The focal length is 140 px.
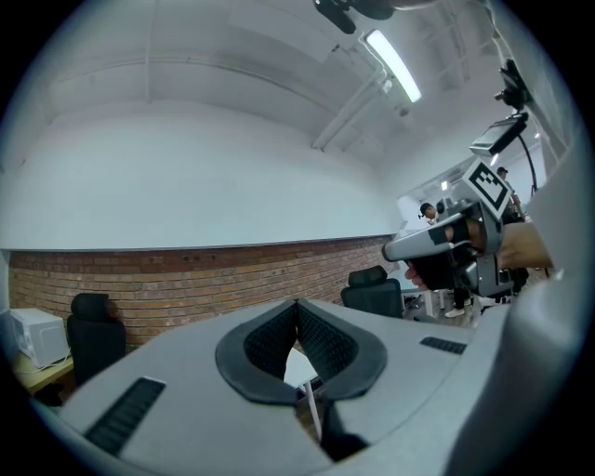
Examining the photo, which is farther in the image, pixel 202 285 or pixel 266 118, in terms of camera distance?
pixel 266 118

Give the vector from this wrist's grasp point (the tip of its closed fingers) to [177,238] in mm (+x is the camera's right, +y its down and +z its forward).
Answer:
(-727, -35, 583)

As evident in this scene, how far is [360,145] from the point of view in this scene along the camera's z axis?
235.4 centimetres

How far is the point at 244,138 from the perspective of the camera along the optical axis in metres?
1.21

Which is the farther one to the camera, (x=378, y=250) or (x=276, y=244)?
(x=378, y=250)

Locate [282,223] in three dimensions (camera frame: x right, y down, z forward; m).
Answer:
(-0.119, -0.097, 1.134)

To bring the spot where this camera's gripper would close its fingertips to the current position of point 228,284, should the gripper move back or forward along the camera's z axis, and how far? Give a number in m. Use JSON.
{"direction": "forward", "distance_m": 0.787}

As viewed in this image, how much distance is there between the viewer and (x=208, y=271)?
0.86m

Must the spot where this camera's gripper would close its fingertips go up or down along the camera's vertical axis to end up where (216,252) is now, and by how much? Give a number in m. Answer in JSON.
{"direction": "down", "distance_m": 0.069}

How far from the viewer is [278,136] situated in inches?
59.32

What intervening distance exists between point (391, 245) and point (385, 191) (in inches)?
138.79

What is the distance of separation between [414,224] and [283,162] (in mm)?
3486

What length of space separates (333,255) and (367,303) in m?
0.63

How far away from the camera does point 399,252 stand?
5.44 inches

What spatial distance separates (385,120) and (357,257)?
2.49 meters

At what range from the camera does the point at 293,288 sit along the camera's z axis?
3.762ft

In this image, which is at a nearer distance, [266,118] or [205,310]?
[205,310]

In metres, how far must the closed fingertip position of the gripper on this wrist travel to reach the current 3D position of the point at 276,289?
1.04

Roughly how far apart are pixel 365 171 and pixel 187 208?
3141mm

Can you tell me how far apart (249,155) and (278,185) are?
402mm

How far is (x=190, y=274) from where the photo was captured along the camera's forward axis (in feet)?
2.57

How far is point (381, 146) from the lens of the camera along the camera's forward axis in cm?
248.8

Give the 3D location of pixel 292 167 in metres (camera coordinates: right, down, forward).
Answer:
(-0.047, -0.737, 1.434)

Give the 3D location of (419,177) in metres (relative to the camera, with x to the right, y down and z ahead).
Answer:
(2.573, -1.223, 2.247)

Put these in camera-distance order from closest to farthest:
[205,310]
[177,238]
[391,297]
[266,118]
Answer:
[177,238] → [205,310] → [391,297] → [266,118]

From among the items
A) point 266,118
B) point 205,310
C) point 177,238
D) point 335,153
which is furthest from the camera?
point 335,153

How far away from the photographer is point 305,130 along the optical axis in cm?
187.6
